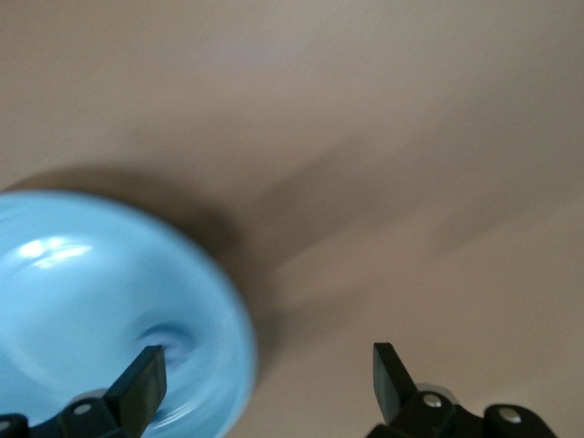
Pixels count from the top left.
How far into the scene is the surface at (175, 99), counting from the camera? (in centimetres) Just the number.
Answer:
17.7
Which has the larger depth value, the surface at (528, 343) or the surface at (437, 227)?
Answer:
surface at (528, 343)
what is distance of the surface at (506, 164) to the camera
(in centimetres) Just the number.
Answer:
19.8
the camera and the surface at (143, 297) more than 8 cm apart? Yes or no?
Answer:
Yes
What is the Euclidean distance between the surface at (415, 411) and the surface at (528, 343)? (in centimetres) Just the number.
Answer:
19.7
